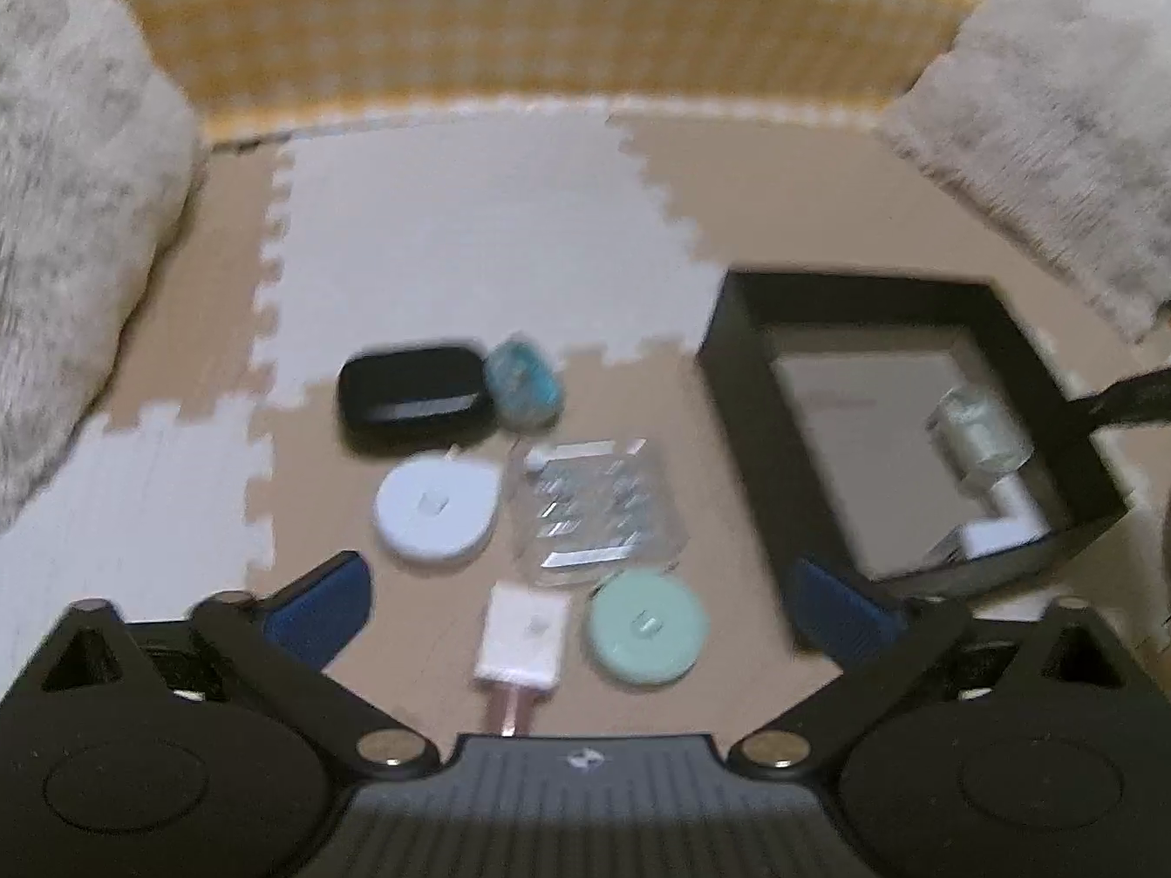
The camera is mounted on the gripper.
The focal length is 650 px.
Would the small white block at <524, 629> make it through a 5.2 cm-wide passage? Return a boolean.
True
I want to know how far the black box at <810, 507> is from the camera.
The depth is 24.5 cm.
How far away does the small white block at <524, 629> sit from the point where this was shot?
I'd say 23.8 cm.
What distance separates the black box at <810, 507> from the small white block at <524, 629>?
They're about 12.1 cm apart.
